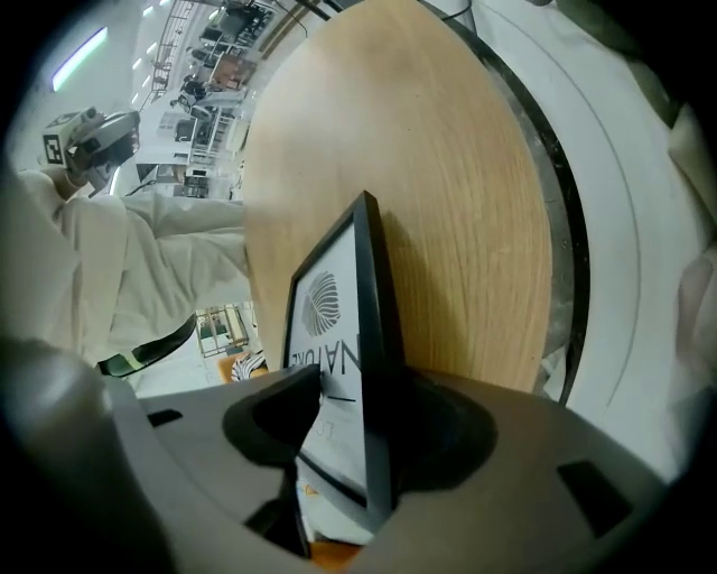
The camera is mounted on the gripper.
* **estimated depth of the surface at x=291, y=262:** 24.2cm
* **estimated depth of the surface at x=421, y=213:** 12.0cm
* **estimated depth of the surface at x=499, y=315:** 9.5cm
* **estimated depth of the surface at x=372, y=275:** 9.3cm
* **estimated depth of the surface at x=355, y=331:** 9.6cm
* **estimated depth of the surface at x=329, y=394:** 9.7cm
